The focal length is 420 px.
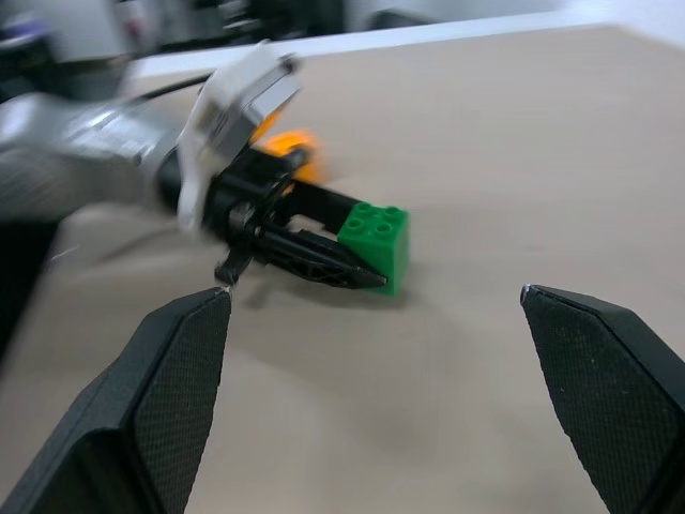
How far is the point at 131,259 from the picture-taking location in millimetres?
294

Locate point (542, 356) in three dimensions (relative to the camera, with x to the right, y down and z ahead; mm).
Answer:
(46, 22, 94)

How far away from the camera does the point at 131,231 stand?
1.041ft

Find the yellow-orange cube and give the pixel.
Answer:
(290, 149)

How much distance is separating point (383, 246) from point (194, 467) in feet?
0.544

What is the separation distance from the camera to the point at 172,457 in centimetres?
6.7

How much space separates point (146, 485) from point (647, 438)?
0.247 ft

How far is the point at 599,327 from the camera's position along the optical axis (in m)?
0.075

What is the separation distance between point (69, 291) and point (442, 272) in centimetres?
24.0

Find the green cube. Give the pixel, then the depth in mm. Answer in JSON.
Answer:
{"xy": [377, 244], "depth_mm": 227}

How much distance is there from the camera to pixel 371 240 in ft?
0.749

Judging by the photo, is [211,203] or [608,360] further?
[211,203]

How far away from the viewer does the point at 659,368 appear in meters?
0.064

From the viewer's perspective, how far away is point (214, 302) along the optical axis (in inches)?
3.50

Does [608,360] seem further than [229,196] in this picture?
No

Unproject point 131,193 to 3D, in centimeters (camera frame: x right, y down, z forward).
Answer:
(-12.6, -3.9, 25.8)

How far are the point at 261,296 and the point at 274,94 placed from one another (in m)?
0.115

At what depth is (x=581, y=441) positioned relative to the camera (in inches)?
3.12
